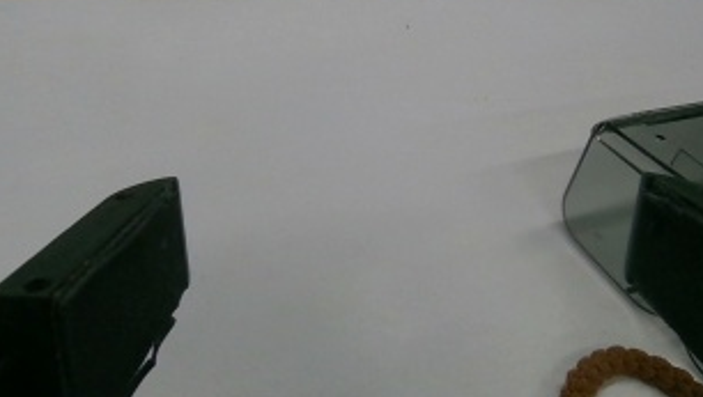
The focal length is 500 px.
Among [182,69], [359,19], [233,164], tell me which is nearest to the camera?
[233,164]

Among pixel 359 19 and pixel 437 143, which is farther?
pixel 359 19

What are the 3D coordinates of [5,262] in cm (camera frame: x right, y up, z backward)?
(-11.3, -2.1, -16.3)

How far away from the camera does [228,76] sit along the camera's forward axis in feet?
0.879

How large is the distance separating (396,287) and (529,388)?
5.1 cm

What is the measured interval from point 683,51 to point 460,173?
0.273 metres

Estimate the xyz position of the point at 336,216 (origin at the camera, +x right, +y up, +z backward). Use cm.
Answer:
(-0.6, -0.7, -19.8)

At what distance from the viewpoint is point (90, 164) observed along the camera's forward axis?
0.203 m

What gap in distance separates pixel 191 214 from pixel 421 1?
0.929 feet

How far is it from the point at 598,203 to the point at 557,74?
160 mm

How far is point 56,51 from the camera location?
26.6cm

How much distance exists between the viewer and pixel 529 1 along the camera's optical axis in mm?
419

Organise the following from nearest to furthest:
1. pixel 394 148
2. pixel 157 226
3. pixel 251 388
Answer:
pixel 157 226, pixel 251 388, pixel 394 148

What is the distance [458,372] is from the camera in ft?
0.504

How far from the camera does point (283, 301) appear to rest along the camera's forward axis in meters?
0.165

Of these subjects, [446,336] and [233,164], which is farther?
[233,164]

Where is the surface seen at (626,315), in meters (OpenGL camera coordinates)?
(0.097, -0.041, -0.178)

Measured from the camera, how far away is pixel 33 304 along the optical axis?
5.7 cm

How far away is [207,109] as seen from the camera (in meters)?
0.242

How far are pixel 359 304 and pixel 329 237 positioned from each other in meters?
0.031

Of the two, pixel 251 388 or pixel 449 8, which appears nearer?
pixel 251 388

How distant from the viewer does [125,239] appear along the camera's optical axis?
0.235 feet

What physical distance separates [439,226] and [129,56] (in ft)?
0.646
